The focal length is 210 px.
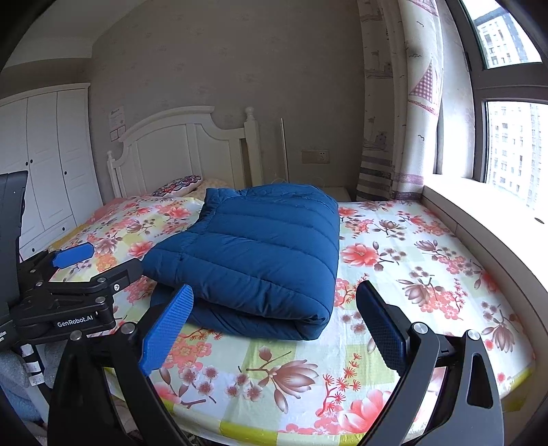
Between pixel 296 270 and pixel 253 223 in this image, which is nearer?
pixel 296 270

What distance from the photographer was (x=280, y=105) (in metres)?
1.152

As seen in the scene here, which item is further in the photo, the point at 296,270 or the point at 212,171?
the point at 212,171

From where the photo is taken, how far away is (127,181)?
5.051 ft

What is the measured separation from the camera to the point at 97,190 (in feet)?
5.331

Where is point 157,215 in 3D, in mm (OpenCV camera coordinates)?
(-384, -35, 611)

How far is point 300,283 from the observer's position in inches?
8.10

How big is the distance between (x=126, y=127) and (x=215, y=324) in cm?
190.7

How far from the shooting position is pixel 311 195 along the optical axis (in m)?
0.405

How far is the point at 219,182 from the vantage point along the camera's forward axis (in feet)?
4.463

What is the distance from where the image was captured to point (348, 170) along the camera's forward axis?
1.252 metres

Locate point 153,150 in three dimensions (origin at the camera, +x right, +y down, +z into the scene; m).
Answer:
(-0.956, -0.597, 1.375)

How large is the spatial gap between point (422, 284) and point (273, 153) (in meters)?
1.185

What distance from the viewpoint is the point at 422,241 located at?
15.03 inches

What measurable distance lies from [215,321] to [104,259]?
391 mm

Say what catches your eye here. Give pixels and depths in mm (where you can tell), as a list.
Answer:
- floral bedsheet [394,261]: 342 mm
- window [514,148]

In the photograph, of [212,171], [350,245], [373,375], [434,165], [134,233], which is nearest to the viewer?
[373,375]

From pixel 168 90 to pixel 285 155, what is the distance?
103.0cm
